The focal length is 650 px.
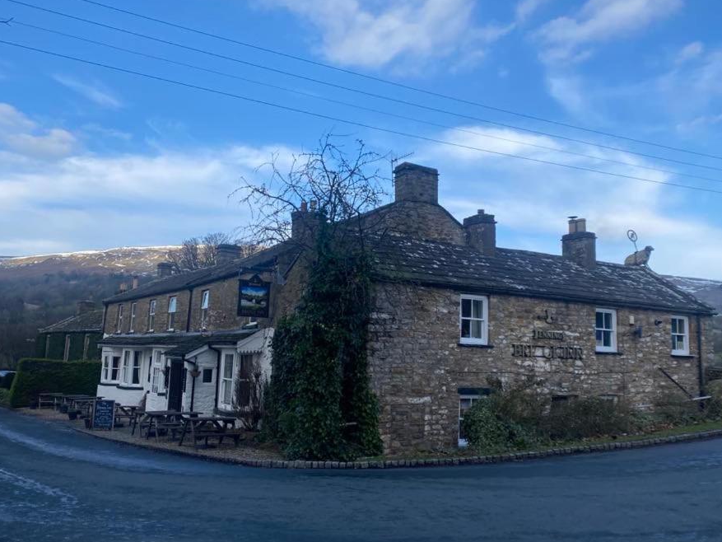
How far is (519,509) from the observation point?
375 inches

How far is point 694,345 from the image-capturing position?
24.8 metres

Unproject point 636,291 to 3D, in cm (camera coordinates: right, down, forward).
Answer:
(1041, 76, 2452)

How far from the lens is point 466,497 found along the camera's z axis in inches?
413

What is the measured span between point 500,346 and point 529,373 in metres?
1.35

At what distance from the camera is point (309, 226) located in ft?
60.5

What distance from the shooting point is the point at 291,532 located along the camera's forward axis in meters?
7.99

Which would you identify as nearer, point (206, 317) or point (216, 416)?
point (216, 416)

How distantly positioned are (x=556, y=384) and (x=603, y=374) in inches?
89.5

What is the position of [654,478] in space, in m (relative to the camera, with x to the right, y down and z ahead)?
(5.47, 3.87, 12.08)

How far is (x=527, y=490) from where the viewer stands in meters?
11.2

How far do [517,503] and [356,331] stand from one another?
26.5ft

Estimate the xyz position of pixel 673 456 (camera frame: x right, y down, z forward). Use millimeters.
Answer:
(7196, 4272, 14935)

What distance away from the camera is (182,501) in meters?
9.89

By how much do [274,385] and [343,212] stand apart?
17.5 ft

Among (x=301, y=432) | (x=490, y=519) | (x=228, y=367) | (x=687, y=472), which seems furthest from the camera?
(x=228, y=367)

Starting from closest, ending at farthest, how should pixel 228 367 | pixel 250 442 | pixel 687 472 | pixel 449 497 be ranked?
pixel 449 497 < pixel 687 472 < pixel 250 442 < pixel 228 367

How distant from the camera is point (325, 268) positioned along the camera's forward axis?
17523mm

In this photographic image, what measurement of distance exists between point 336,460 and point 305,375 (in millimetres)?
2281

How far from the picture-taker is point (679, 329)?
2476 cm

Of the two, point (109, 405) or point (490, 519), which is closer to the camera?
point (490, 519)

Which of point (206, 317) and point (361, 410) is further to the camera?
point (206, 317)

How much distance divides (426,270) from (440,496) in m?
9.55
